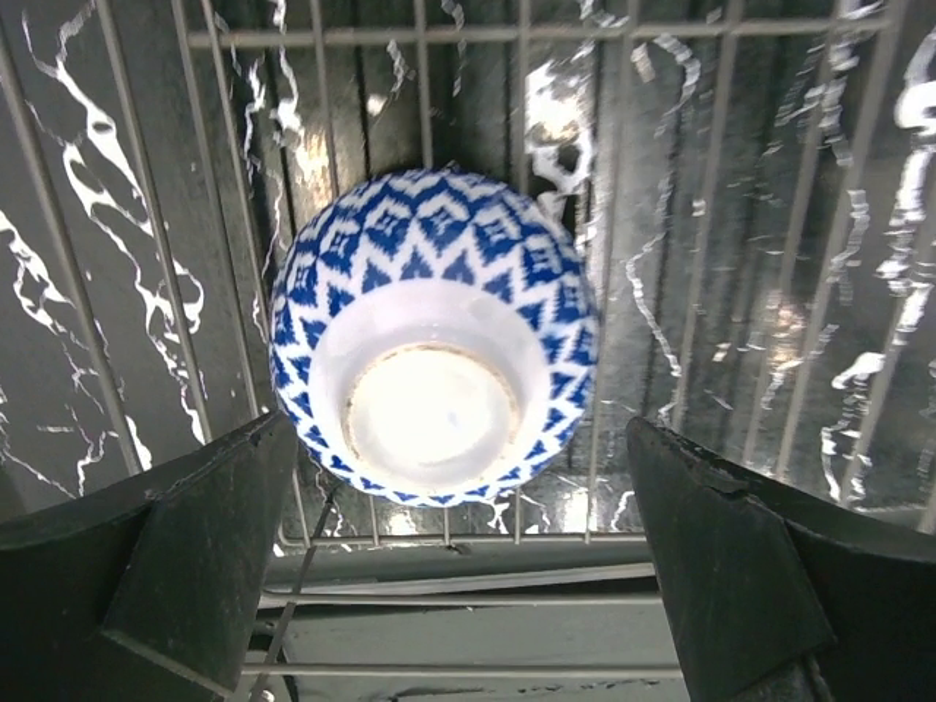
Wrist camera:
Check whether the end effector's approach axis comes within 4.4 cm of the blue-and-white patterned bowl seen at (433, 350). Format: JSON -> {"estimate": true}
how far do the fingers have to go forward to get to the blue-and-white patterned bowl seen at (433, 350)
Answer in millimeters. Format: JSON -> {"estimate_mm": 14}
